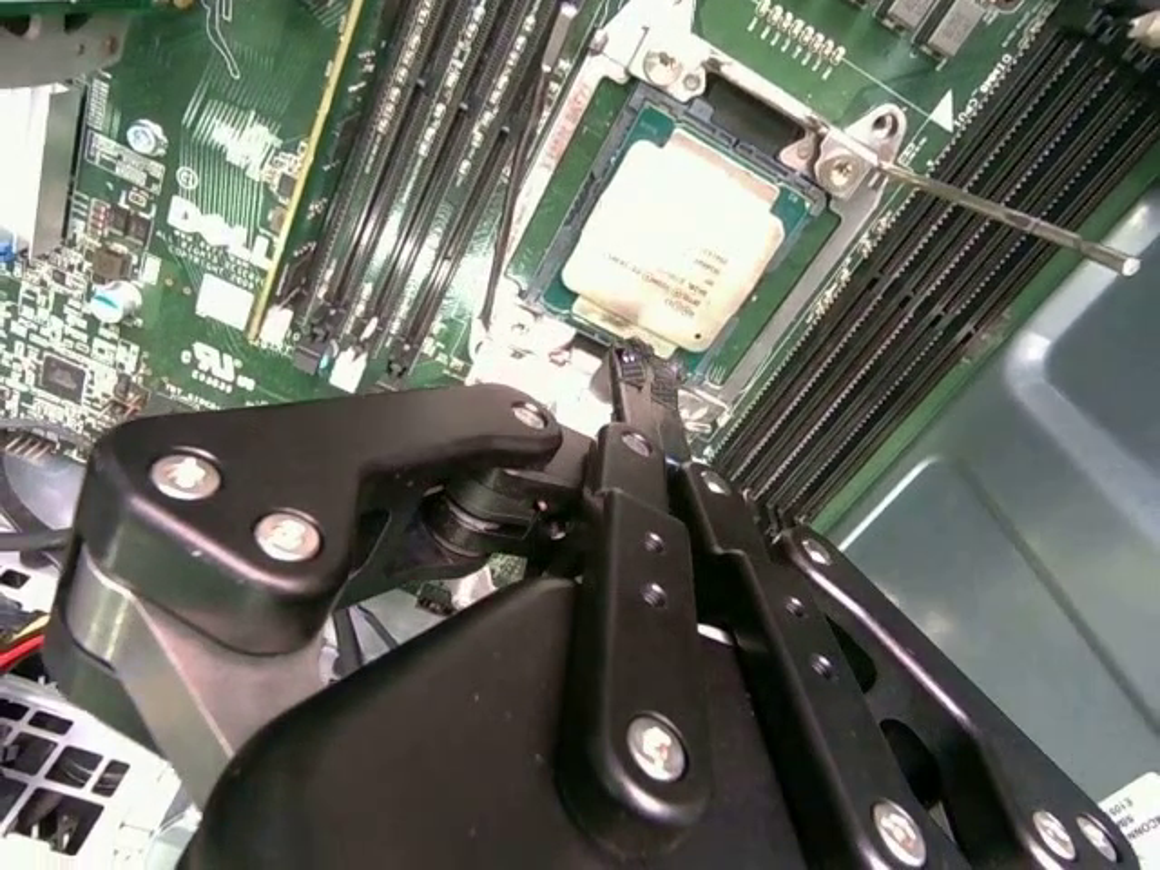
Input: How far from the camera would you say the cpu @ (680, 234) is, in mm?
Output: 167 mm
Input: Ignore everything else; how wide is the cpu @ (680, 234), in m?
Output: 0.043 m
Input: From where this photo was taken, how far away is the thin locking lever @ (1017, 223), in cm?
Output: 11.9 cm
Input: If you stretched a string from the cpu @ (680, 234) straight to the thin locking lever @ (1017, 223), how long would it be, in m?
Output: 0.070 m
